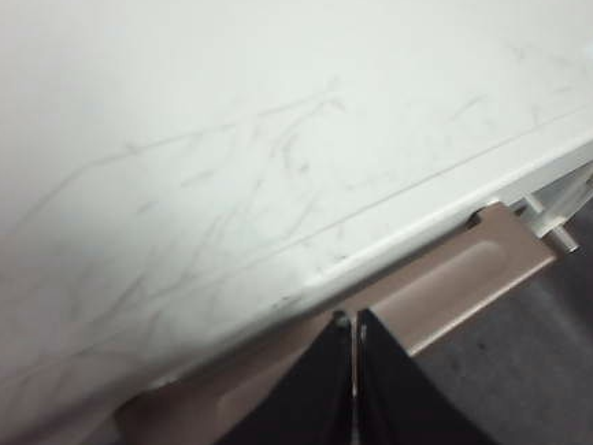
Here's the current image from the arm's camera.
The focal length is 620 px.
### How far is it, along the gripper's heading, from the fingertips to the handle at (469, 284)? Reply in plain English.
5.7 cm from the fingertips.

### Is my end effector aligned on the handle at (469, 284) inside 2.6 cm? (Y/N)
N

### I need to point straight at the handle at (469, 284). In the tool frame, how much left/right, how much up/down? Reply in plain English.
You'd move 3.3 cm to the right and 2.3 cm down.

